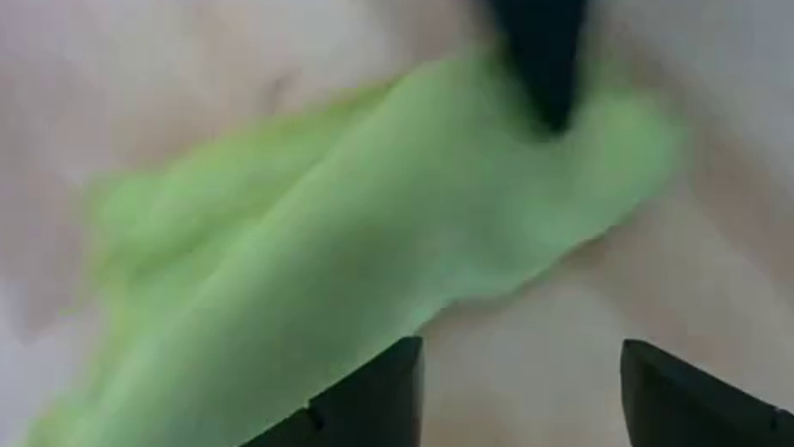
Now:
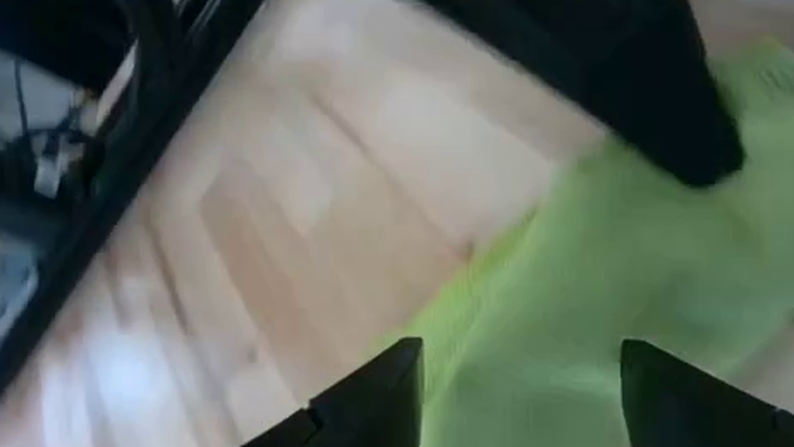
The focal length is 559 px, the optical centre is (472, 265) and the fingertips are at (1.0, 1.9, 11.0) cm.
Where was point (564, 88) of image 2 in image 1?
out of view
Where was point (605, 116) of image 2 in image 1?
[515, 37]
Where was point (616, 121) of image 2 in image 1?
[522, 48]
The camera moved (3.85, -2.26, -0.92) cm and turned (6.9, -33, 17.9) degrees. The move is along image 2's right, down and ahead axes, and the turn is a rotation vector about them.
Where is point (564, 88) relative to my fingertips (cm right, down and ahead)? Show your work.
Same point in image 1: out of view, so can't triangulate
Depth ≈ 13.0 cm
Right of the camera = (x - centre x) · depth / focal length = (564 - 472) · 13.0 / 559 = 2.1 cm
Down from the camera = (y - centre y) · depth / focal length = (88 - 265) · 13.0 / 559 = -4.1 cm
From the fingertips = (right, down, depth) - fingertips = (2.1, -4.1, 13.0) - (1.0, 1.9, 11.0) = (1.1, -6.0, 2.0) cm
Between the fingers? no
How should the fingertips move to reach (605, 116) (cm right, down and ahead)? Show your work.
Same point in image 1: (515, 37)
Lens distortion: small
Without the rotation = (515, 37) rotated by (-6.9, 33, -17.9) degrees = (797, 18)
Parallax in x = 797 - 605 = 192 px
Pixels from centre = 797 - 472 = 325 px
Depth = (focal length · move right - pixels from centre · move ahead) / parallax = (559 · 3.85 - 325 · (-0.92)) / 192 = (2152.15 - (-299)) / 192 = 2451.15 / 192 = 12.8 cm
Right of the camera = (x - centre x) · depth / focal length = (605 - 472) · 12.8 / 559 = 3.0 cm
Down from the camera = (y - centre y) · depth / focal length = (116 - 265) · 12.8 / 559 = -3.4 cm
From the fingertips = (right, down, depth) - fingertips = (3.0, -3.4, 12.8) - (1.0, 1.9, 11.0) = (2.0, -5.3, 1.8) cm
Between the fingers? no
